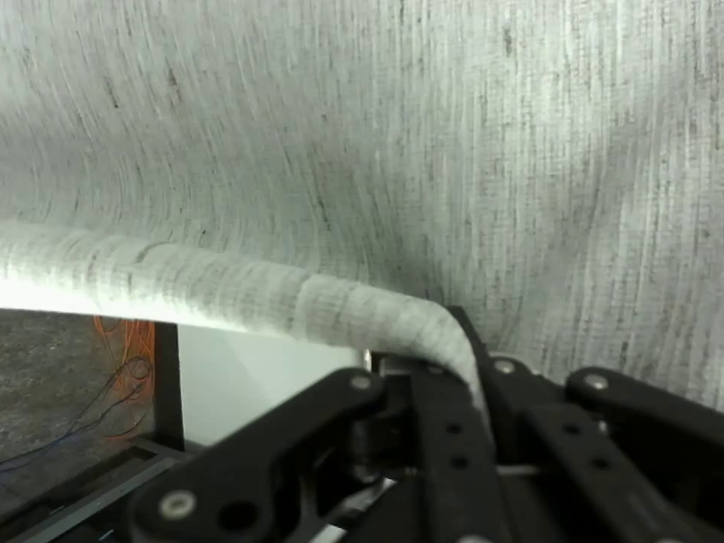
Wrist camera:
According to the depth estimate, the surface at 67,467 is 1.80 m from the camera.
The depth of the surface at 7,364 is 1.63 m.
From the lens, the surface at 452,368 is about 0.13 m away.
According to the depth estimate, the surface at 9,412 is 1.62 m from the camera.
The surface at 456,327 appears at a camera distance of 0.14 m.
